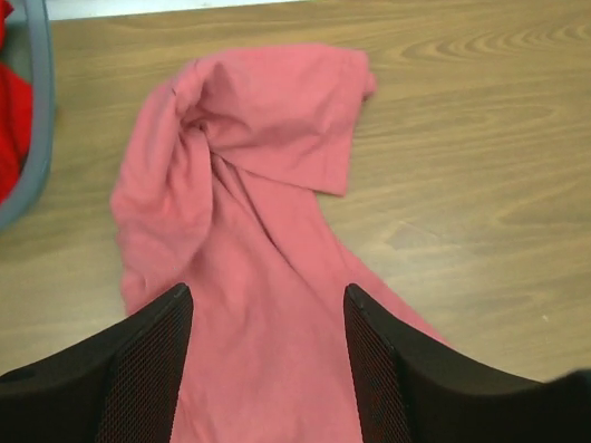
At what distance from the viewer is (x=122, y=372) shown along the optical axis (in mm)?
85

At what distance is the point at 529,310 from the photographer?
0.38 meters

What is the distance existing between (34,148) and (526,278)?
40.1 cm

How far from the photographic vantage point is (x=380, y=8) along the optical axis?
420mm

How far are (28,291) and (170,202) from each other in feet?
0.44

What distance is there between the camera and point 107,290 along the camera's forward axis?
0.34 metres

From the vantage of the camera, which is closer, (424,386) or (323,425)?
(424,386)

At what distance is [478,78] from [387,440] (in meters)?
0.41

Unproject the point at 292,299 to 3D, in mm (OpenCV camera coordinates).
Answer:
(-2, 62, 346)

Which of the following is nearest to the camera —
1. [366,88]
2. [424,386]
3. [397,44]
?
[424,386]

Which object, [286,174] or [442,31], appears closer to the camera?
[286,174]

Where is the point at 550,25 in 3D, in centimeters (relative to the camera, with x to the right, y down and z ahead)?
(25.2, -19.4, 44.3)

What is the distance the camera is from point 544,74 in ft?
1.42

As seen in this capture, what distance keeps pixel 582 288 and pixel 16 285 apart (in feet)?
1.57

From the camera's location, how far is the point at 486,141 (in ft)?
1.34

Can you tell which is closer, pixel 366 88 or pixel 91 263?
pixel 91 263

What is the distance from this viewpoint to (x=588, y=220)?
1.337 feet

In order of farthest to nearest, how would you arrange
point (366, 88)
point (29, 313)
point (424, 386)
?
1. point (366, 88)
2. point (29, 313)
3. point (424, 386)

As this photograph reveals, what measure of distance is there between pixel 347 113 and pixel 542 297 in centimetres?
23.6

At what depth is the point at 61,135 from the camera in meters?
0.35

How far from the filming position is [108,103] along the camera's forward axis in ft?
1.20

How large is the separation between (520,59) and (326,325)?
318mm

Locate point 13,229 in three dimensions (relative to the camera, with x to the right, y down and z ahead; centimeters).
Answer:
(-22.3, 0.6, 33.6)
